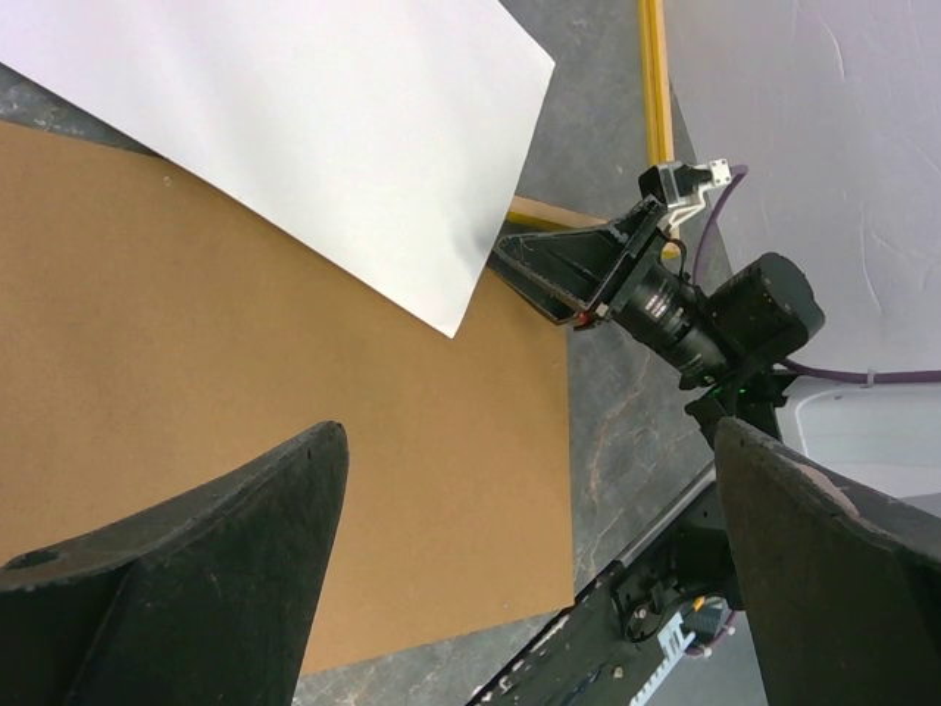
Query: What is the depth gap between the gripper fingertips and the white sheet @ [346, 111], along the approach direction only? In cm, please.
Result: approximately 33.5 cm
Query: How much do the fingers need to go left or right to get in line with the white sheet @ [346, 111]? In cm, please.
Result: left by 12.9 cm
